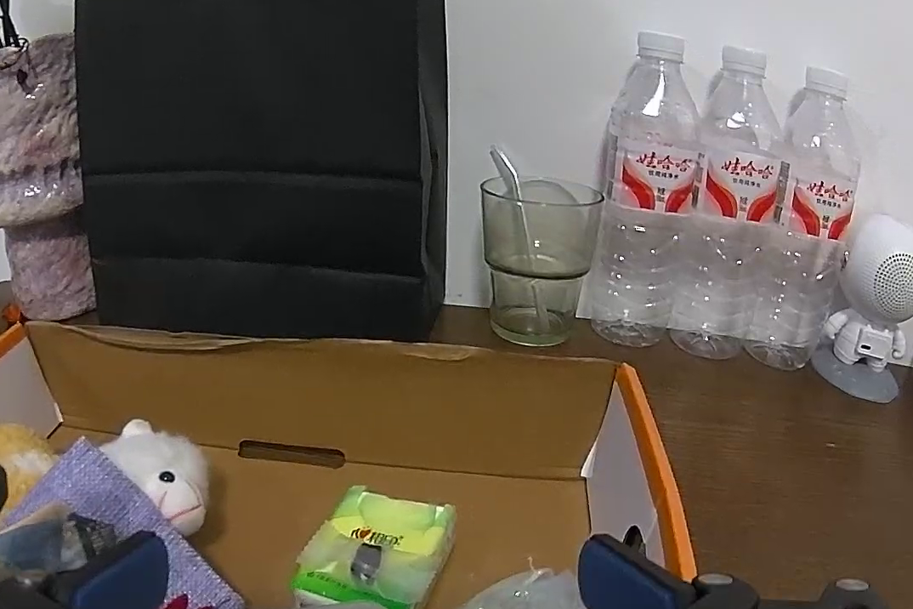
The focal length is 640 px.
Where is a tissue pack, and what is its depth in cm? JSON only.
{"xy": [381, 549], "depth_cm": 24.1}
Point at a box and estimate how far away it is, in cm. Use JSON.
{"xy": [546, 452], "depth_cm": 30.7}
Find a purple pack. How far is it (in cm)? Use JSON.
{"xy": [83, 480], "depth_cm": 22.9}
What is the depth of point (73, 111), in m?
0.42
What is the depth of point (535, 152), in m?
0.44
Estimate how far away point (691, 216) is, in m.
0.38
